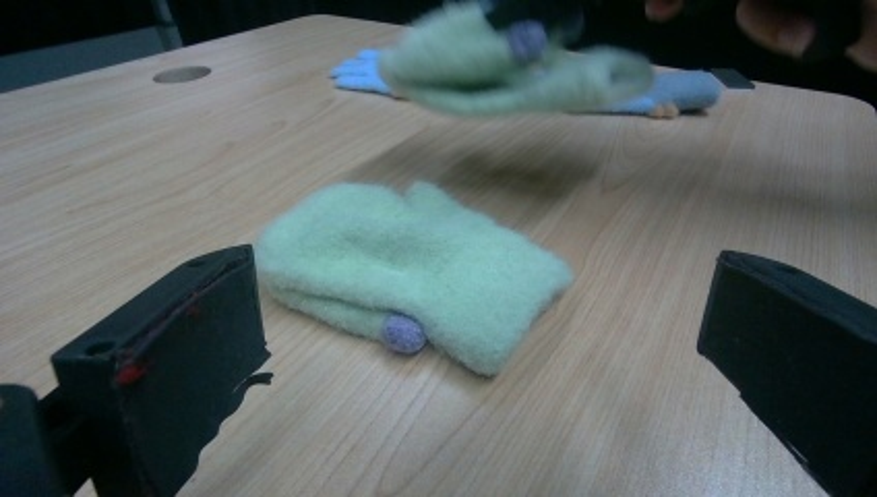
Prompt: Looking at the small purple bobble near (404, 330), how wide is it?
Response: 1.3 centimetres

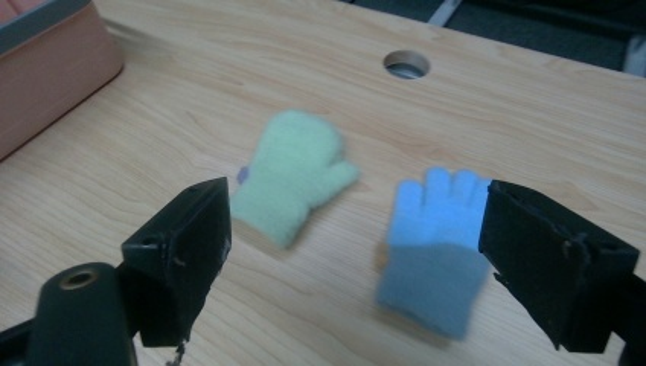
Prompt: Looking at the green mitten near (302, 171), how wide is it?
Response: 7.0 centimetres

